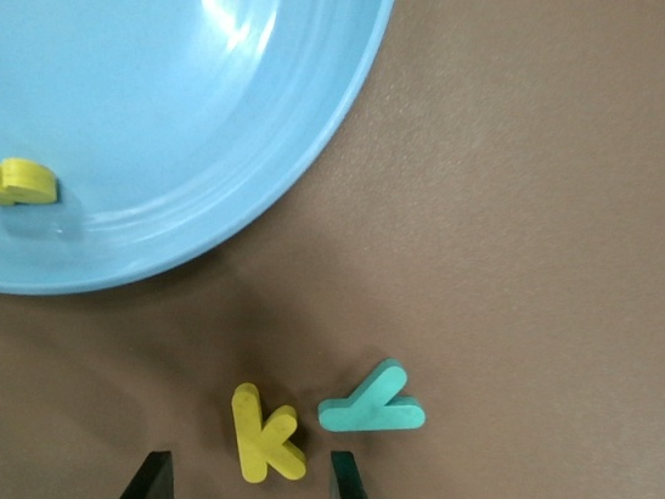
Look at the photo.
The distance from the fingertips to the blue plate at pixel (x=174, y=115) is 12.1 cm.
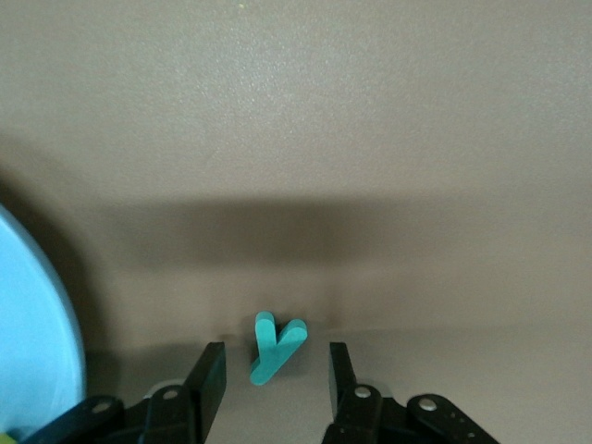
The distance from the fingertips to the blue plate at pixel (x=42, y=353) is 10.1 cm.
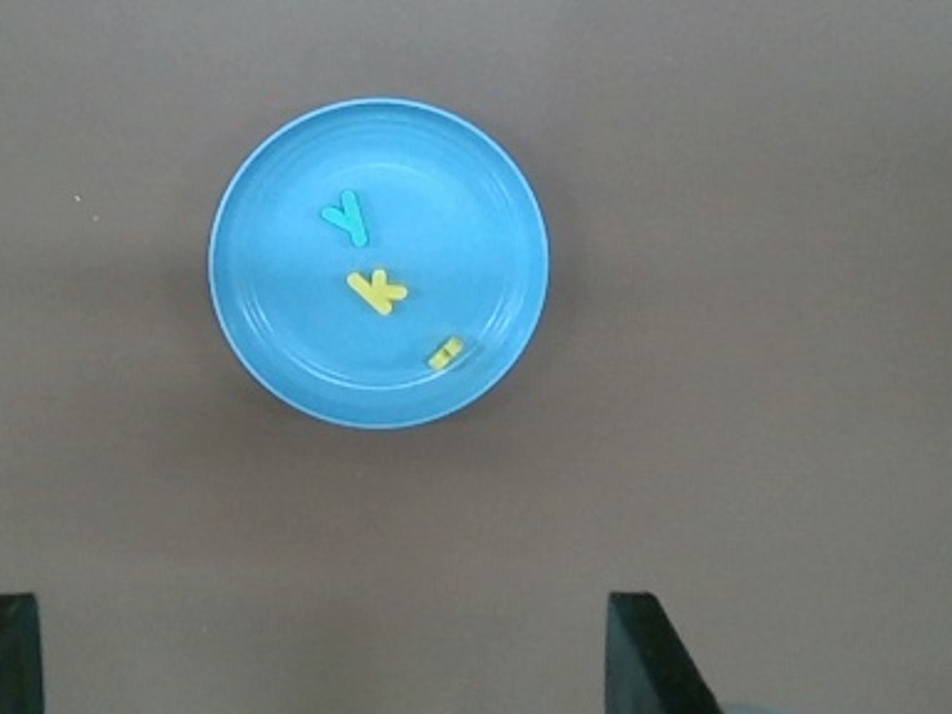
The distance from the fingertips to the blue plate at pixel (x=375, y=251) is 41.9 cm.
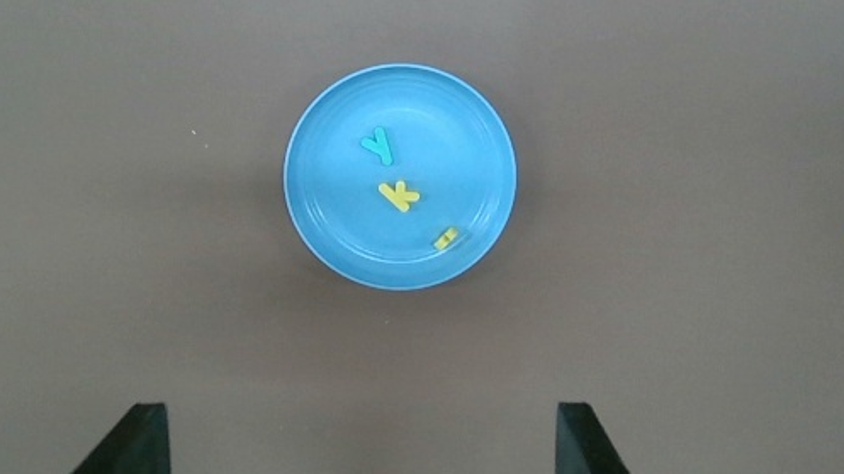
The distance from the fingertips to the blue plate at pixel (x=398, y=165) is 41.9 cm.
